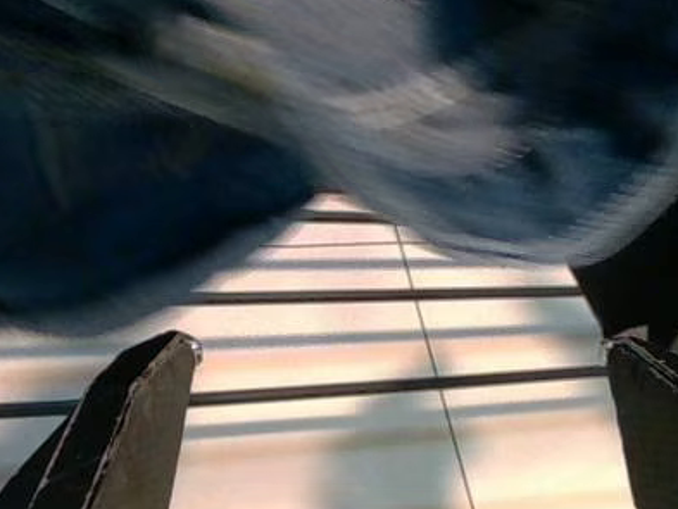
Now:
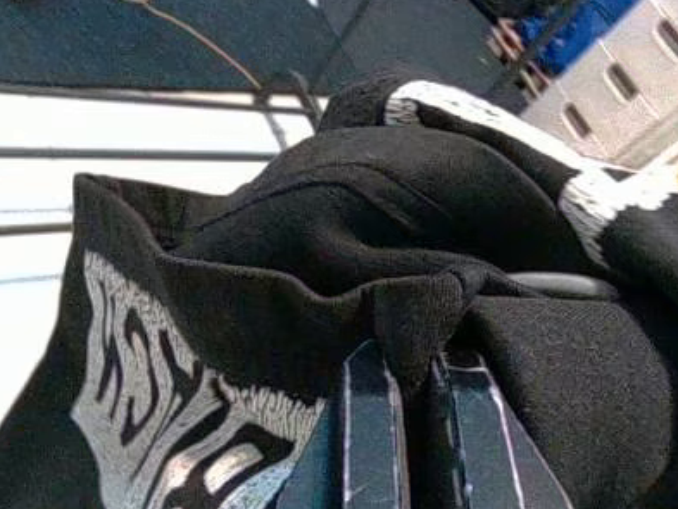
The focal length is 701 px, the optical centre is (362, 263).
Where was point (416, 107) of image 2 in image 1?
moved
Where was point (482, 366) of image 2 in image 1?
on the gripper
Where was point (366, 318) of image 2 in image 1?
on the gripper
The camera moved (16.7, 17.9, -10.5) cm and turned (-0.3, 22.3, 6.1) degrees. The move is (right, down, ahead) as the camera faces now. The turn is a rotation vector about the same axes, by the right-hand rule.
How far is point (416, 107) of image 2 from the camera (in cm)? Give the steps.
Match in image 1: it moved, so can't triangulate
Estimated depth ≈ 13.4 cm
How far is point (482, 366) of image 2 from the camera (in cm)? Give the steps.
Match in image 1: it moves with the camera, so can't triangulate
Estimated depth ≈ 9.3 cm
